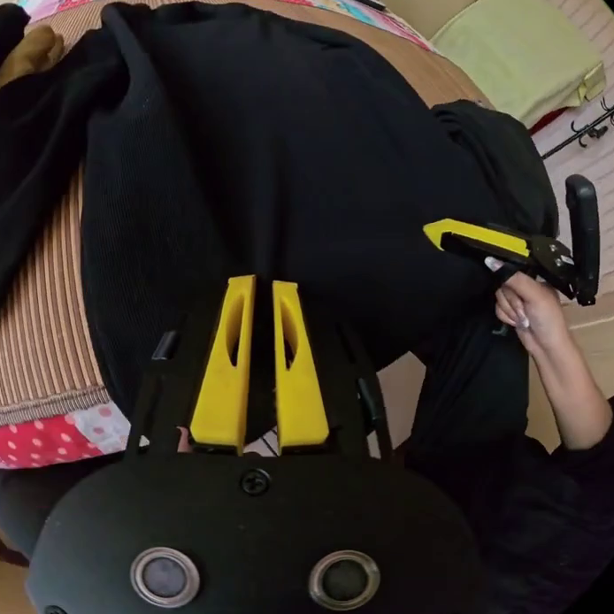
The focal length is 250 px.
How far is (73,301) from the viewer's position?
126 mm

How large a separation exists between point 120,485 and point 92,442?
6.59 inches

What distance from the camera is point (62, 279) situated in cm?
12.4

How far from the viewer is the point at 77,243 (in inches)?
5.22

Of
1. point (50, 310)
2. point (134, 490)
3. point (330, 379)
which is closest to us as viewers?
point (134, 490)

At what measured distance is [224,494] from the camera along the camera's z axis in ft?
0.145

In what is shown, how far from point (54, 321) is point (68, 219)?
0.277 feet

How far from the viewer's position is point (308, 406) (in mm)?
73

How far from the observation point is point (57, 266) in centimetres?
12.4

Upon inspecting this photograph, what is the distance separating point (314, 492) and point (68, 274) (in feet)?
0.666

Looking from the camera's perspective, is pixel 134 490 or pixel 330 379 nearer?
pixel 134 490

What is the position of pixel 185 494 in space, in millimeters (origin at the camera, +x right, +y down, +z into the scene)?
(-25, 42, 42)

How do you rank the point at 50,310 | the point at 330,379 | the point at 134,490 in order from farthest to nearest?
the point at 50,310
the point at 330,379
the point at 134,490

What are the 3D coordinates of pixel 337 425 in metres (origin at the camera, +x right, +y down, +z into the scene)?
(0.010, 0.034, 0.069)

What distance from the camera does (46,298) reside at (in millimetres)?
118

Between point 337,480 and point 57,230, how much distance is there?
239mm

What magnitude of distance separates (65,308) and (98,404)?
74 mm

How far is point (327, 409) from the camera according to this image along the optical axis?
7.3 centimetres

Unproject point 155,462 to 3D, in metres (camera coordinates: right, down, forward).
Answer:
(-0.034, 0.038, 0.046)

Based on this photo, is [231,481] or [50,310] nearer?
[231,481]

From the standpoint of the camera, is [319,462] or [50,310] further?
[50,310]

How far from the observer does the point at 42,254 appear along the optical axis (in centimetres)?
12.0
